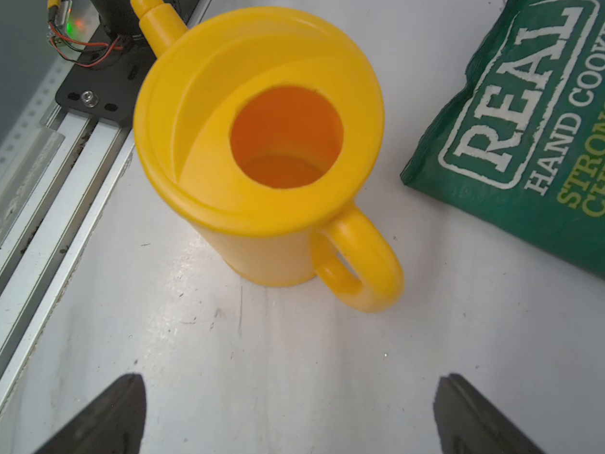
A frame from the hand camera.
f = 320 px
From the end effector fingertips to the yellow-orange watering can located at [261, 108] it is 3.7in.
